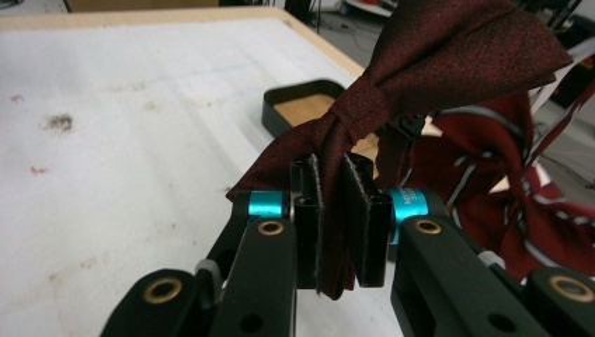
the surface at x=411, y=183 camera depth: 243 mm
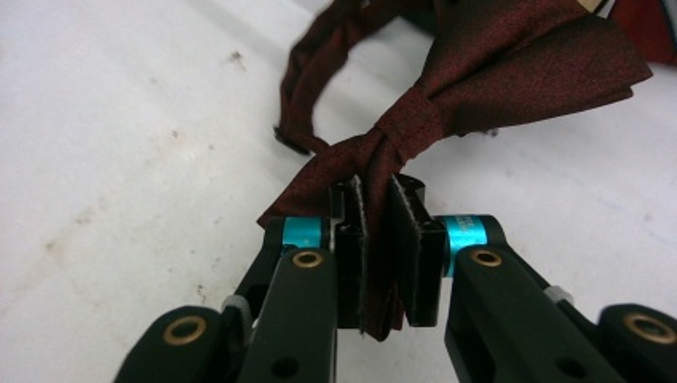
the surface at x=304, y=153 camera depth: 150 mm
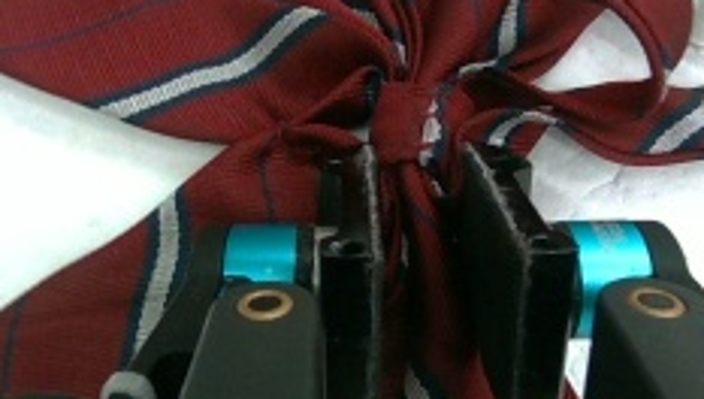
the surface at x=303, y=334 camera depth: 61 mm
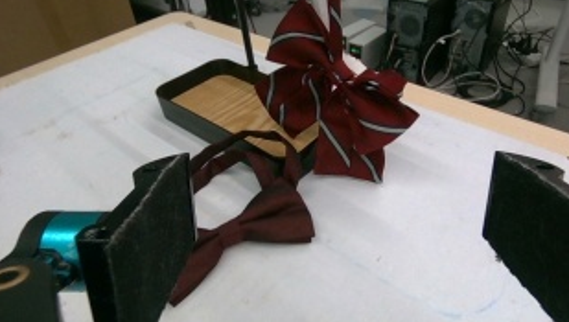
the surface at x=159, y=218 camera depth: 81 mm
